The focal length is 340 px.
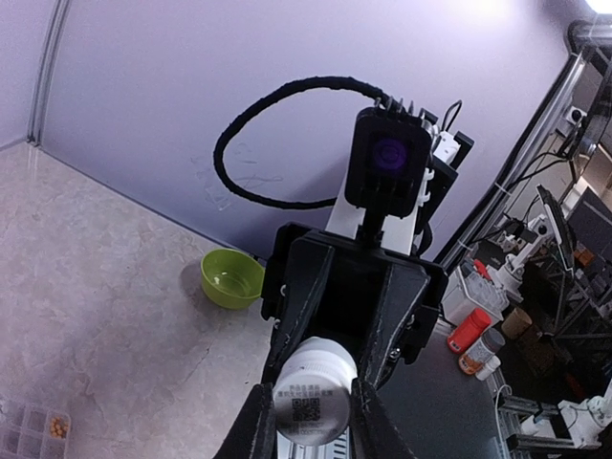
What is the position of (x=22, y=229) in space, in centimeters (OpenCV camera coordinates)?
(-46.0, -0.2, 41.1)

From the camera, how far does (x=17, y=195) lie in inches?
17.86

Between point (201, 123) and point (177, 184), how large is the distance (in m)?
0.146

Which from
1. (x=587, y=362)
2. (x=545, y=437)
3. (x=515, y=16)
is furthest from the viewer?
(x=587, y=362)

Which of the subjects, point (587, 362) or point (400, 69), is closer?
point (400, 69)

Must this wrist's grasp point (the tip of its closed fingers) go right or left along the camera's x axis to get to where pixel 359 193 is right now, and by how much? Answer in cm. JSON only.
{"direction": "right", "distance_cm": 2.3}

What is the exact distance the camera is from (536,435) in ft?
1.809

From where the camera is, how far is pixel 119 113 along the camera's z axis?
621 mm

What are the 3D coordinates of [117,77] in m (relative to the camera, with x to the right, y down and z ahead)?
(-0.400, -0.321, 0.586)

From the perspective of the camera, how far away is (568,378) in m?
2.081

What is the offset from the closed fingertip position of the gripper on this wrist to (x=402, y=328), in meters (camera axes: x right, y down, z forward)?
(0.037, -0.011, 0.036)

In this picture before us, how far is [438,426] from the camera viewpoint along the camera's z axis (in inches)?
19.17

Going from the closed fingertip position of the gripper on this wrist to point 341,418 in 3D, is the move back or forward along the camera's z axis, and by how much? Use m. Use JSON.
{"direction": "back", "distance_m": 0.022}

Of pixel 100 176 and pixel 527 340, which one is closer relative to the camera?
pixel 100 176

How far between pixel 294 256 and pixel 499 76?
601mm

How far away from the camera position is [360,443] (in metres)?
0.063

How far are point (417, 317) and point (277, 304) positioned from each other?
77 millimetres

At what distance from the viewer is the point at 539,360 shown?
236.9cm

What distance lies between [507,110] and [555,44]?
188 mm

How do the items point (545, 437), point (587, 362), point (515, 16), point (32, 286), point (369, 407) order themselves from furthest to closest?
point (587, 362) → point (545, 437) → point (515, 16) → point (32, 286) → point (369, 407)

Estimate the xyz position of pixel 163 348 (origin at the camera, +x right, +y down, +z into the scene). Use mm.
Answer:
(-190, 157, 404)

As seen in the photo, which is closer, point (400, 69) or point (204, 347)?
point (204, 347)

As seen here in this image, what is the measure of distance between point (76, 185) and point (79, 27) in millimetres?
360

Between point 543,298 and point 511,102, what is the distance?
368.6 centimetres

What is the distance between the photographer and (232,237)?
2.414ft

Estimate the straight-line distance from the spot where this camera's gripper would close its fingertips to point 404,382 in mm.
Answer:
539

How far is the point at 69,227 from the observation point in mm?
476
